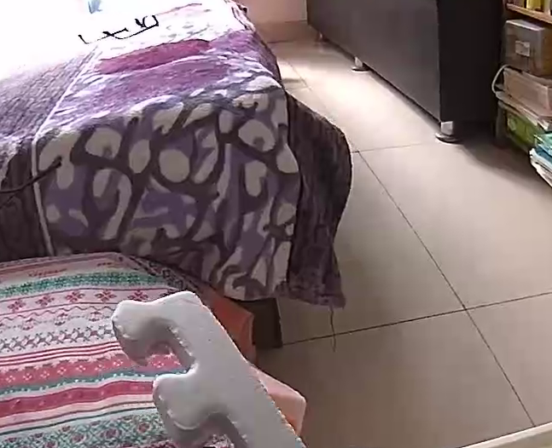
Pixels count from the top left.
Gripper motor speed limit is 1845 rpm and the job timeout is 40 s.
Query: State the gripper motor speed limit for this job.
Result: 1845 rpm
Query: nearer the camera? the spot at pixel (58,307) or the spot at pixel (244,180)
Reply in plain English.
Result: Looks like the spot at pixel (58,307).
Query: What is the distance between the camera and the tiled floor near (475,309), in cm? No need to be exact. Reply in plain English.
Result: About 74 cm from the camera.
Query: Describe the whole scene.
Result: A room with a pale tiled floor has a bed or similar surface draped in a purple, grey and cream patterned cover on the left. A colourful striped fabric and a pale grey, hook-shaped gripper part are in the foreground. A dark piece of furniture on short metal legs stands at the back, with shelves of assorted items at the right edge.
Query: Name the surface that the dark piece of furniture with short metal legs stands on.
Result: The tiled floor.
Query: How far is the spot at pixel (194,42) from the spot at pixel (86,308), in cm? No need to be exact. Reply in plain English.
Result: The distance is about 56 cm.
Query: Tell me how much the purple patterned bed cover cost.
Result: Can't tell from the photo.
